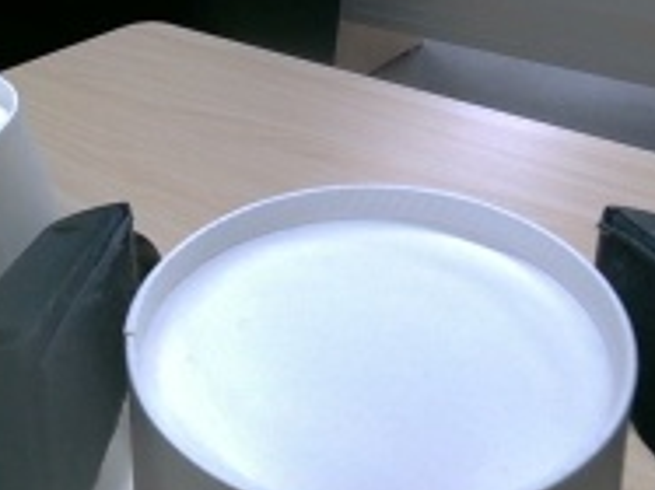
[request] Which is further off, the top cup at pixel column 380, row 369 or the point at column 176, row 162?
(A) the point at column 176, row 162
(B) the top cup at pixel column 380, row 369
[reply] (A) the point at column 176, row 162
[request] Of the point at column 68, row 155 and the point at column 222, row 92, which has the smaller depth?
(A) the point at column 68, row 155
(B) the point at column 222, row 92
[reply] (A) the point at column 68, row 155
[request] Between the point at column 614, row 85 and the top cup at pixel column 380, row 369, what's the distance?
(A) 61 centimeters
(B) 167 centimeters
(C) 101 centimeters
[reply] (B) 167 centimeters
